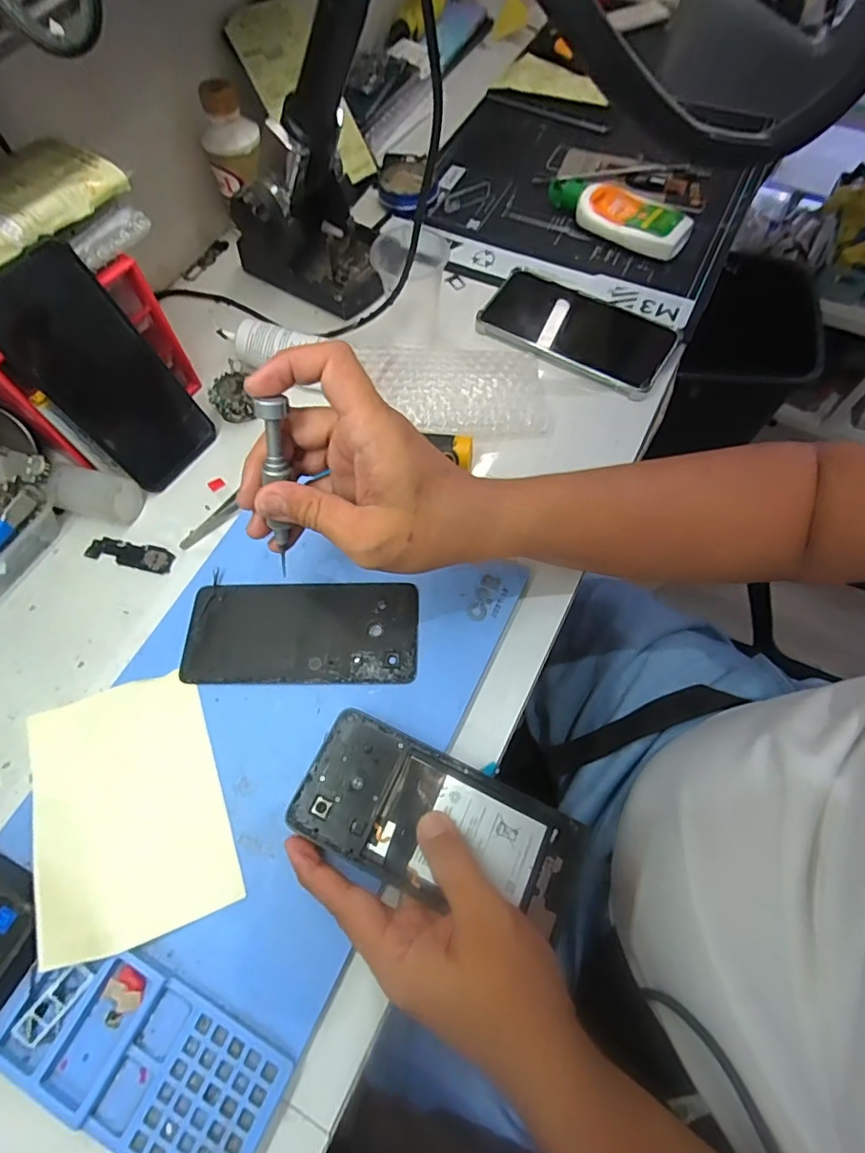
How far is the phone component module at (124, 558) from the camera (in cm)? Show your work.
Endpoints: (89, 545), (172, 563)
Physical span ≈ 6.7 cm
Span in pixels = sqrt((172 - 89)^2 + (563 - 545)^2) = 85 px
Focal length ≈ 540 px
Depth = focal length * physical span / span in pixels = 540 * 6.7 / 85 = 42.6 cm
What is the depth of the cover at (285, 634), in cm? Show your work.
Endpoints: (186, 634), (417, 632)
Physical span ≈ 16.0 cm
Span in pixels = sqrt((417 - 186)^2 + (634 - 632)^2) = 231 px
Depth = focal length * physical span / span in pixels = 540 * 16.0 / 231 = 37.4 cm
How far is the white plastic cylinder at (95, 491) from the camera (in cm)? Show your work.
Endpoints: (45, 484), (144, 507)
Physical span ≈ 7.9 cm
Span in pixels = sqrt((144 - 45)^2 + (507 - 484)^2) = 102 px
Depth = focal length * physical span / span in pixels = 540 * 7.9 / 102 = 41.8 cm
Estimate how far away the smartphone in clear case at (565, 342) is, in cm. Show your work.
Endpoints: (494, 293), (663, 367)
Physical span ≈ 16.7 cm
Span in pixels = sqrt((663 - 494)^2 + (367 - 293)^2) = 184 px
Depth = focal length * physical span / span in pixels = 540 * 16.7 / 184 = 49.0 cm
